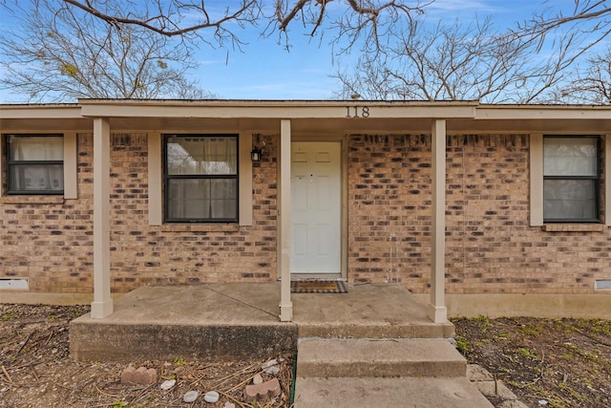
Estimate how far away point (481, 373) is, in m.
2.809
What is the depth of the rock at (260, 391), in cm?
242.0
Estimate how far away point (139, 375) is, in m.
2.637
